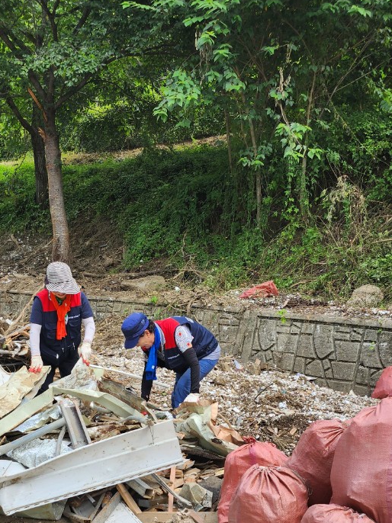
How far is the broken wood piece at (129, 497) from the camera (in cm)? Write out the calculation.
Edges: (118, 484), (138, 515)
Actual span ≈ 22.6 cm
Span in the image = √((138 - 118)² + (515 - 484)²) = 37 px
Focal length ≈ 590 px
Distance from the camera = focal length · actual span / span in the image = 590 · 22.6 / 37 = 360.4 cm
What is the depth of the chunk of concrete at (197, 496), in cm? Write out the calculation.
Edges: (178, 493), (212, 493)
Actual span ≈ 21.3 cm
Span in the image = 212 - 178 = 34 px
Distance from the camera = focal length · actual span / span in the image = 590 · 21.3 / 34 = 369.6 cm
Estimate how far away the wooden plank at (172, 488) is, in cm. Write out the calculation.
Edges: (170, 467), (170, 512)
Actual span ≈ 30.5 cm
Span in the image = 512 - 467 = 45 px
Distance from the camera = focal length · actual span / span in the image = 590 · 30.5 / 45 = 399.9 cm
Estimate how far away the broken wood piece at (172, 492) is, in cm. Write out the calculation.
Edges: (151, 474), (190, 508)
Actual span ≈ 31.9 cm
Span in the image = √((190 - 151)² + (508 - 474)²) = 52 px
Distance from the camera = focal length · actual span / span in the image = 590 · 31.9 / 52 = 361.9 cm
